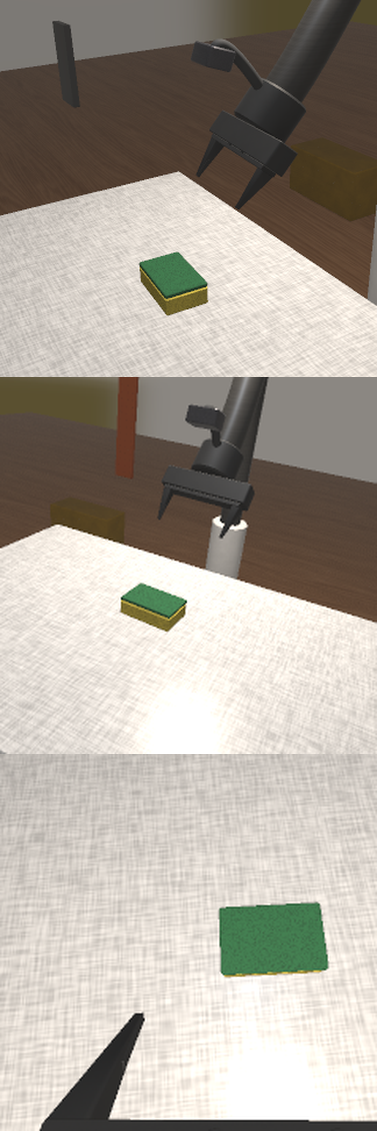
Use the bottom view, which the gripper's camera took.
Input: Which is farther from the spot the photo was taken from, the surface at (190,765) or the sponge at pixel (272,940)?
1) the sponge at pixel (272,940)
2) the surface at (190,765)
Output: 2
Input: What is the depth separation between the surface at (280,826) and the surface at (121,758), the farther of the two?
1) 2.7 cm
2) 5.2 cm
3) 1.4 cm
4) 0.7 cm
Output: 2
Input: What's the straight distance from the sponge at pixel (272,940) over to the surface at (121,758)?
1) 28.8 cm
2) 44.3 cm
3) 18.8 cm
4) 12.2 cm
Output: 1
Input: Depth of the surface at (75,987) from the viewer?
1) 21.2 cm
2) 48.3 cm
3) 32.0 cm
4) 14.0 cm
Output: 3
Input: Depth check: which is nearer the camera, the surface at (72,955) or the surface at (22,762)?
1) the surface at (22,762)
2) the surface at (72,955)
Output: 2
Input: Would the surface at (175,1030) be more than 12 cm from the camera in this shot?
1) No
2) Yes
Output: 2
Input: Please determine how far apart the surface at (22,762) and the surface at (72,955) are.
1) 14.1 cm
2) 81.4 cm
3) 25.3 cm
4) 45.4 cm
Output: 3
